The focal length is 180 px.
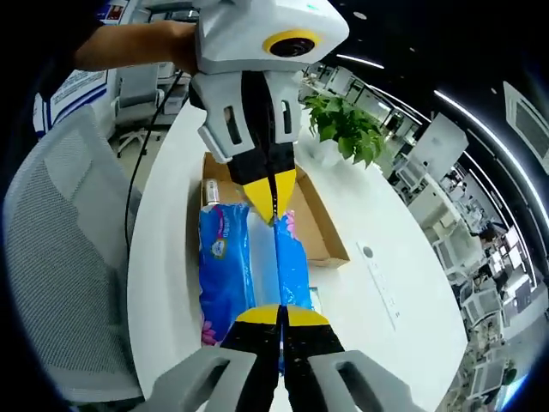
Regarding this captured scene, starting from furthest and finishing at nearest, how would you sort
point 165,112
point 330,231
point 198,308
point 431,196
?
point 431,196
point 165,112
point 330,231
point 198,308

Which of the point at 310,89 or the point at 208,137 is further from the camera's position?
the point at 310,89

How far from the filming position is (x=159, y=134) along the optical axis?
160.6 centimetres

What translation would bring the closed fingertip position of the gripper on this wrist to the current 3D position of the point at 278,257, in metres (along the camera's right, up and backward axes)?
(-0.016, 0.026, -0.016)

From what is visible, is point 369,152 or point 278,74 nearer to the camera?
point 278,74

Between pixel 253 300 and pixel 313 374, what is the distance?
8.3cm

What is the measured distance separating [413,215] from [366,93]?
4.983 metres

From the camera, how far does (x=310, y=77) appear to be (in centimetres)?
465.2

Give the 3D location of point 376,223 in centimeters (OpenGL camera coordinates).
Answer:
(34.7, -1.3, -62.0)

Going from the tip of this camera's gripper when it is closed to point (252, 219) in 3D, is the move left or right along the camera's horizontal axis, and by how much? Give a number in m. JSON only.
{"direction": "left", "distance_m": 0.038}

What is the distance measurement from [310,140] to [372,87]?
6.195 metres

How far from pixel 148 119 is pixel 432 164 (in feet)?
19.153

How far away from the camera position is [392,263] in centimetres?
51.3

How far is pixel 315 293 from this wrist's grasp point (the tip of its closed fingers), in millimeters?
189

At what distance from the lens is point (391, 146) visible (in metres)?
4.575

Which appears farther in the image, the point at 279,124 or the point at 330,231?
the point at 330,231

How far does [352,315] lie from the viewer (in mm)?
346

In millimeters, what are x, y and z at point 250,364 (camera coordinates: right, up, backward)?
(-12, -51, -48)

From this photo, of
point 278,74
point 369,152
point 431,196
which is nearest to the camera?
point 278,74

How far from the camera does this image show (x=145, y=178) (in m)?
1.246

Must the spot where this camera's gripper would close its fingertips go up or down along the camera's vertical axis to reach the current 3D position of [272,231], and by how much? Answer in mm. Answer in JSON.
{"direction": "up", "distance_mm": 46}

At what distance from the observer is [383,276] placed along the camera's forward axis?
17.98 inches

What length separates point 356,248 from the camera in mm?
488

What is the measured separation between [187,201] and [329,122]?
1.843 ft

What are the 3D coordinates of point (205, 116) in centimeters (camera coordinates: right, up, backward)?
(-37.3, 49.5, -70.0)

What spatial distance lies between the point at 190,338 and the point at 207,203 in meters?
0.274

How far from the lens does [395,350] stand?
0.308 m
